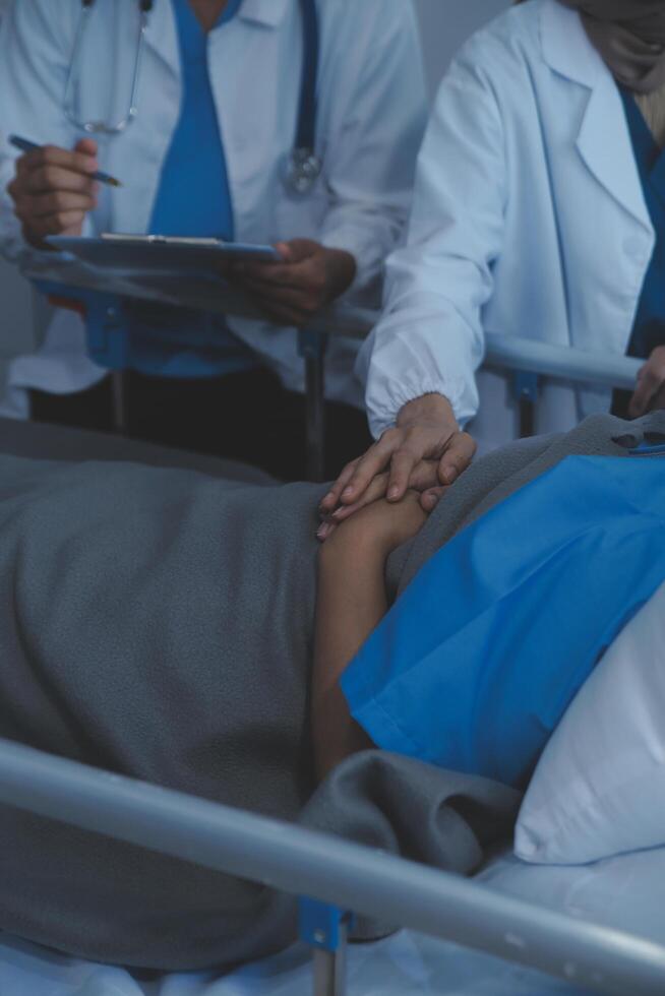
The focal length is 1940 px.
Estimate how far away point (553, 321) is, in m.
2.32
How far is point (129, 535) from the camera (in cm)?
177.6
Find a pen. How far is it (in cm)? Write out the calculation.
Location: (34, 146)
Opposite edges: (9, 138), (121, 185)
Span in the image = √((121 − 9)² + (185 − 138)²) = 121 px
Physical span ≈ 14.3 cm
Distance = focal length × physical span ÷ span in the image = 1940 × 14.3 ÷ 121 = 229.3 cm
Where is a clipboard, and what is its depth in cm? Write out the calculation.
Location: (160, 252)
Opposite edges: (46, 240), (280, 258)
Span in the image = √((280 − 46)² + (258 − 240)²) = 235 px
Physical span ≈ 26.4 cm
Distance = focal length × physical span ÷ span in the image = 1940 × 26.4 ÷ 235 = 217.9 cm
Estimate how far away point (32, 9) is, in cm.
259.8
